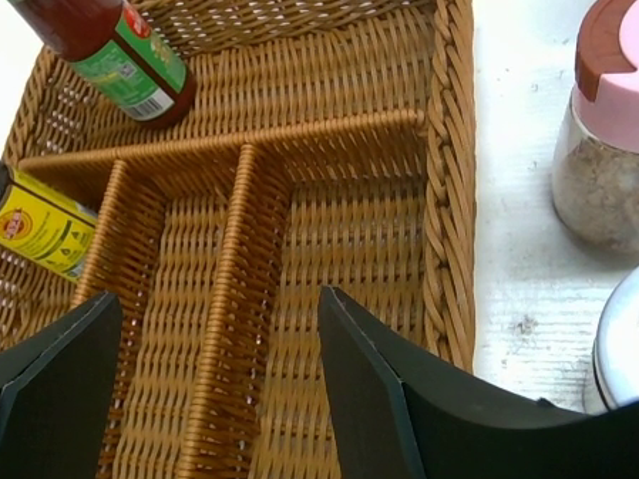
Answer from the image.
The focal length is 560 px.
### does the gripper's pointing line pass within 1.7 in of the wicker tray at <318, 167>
nope

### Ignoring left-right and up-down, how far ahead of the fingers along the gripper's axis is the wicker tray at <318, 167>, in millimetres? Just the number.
132

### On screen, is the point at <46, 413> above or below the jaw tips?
below

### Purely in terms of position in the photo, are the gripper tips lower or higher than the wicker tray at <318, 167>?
lower

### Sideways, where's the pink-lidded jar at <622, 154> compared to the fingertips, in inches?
right by 5.1

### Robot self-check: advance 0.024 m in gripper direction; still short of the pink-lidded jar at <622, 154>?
yep

